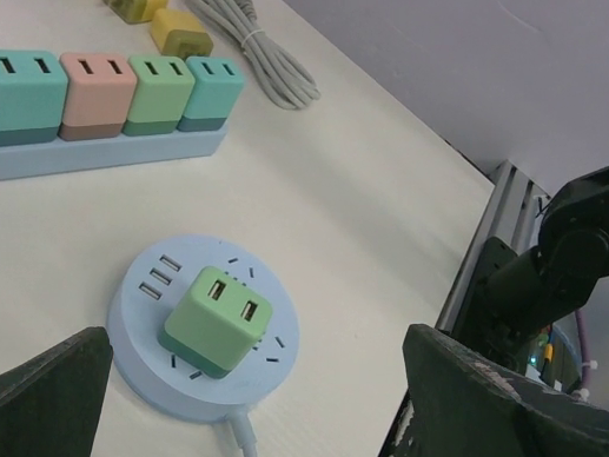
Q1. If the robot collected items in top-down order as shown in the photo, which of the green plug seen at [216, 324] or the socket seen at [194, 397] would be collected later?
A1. the socket

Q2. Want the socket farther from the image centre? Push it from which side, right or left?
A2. right

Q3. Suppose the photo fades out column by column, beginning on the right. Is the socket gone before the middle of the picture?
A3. no

